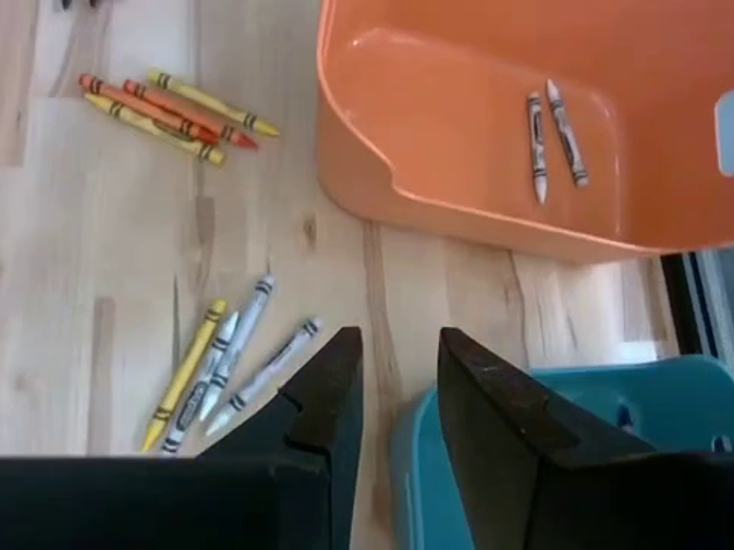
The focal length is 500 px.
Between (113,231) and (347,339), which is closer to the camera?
(347,339)

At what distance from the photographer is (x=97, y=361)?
10.91 inches

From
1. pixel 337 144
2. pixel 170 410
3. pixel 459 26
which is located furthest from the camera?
pixel 459 26

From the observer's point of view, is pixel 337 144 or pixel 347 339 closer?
pixel 347 339

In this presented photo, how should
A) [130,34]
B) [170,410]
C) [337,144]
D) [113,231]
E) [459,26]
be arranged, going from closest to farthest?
[337,144]
[170,410]
[113,231]
[130,34]
[459,26]

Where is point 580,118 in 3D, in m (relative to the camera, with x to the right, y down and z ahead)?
(0.172, -0.126, 0.400)

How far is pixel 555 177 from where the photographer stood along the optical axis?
1.246 ft

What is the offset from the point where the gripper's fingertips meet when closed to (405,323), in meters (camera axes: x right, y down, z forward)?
(0.016, 0.014, 0.218)

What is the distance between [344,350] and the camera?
0.301ft

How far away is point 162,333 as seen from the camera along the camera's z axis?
289mm

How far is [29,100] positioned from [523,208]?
335 millimetres

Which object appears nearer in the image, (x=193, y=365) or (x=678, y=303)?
(x=193, y=365)

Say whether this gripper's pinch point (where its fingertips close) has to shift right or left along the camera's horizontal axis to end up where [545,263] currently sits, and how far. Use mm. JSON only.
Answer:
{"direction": "right", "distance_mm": 120}

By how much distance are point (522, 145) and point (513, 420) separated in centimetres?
34.8

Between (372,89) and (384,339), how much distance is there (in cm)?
18.0

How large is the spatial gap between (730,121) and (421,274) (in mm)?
236

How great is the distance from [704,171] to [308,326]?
0.916ft

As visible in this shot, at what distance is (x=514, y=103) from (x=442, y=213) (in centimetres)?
16.4

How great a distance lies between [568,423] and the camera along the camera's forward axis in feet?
0.218

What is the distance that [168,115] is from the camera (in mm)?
315

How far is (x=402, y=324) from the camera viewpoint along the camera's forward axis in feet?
1.071

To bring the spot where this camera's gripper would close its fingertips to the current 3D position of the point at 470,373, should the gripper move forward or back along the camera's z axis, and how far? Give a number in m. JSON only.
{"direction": "back", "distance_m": 0.026}

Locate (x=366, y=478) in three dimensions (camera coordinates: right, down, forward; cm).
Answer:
(-0.1, 12.2, 29.8)

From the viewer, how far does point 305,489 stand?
42mm

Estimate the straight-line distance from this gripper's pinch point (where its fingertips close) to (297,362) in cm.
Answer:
20.4

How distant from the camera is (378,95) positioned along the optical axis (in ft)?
1.178

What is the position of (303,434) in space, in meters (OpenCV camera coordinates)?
(-0.008, 0.020, 0.062)
